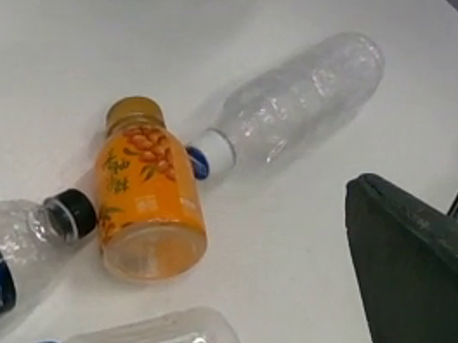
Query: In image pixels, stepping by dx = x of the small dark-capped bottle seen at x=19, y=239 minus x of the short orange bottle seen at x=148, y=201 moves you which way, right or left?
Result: left
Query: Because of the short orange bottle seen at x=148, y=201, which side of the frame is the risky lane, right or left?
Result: left
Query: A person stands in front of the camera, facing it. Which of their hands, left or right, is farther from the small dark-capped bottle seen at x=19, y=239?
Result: left
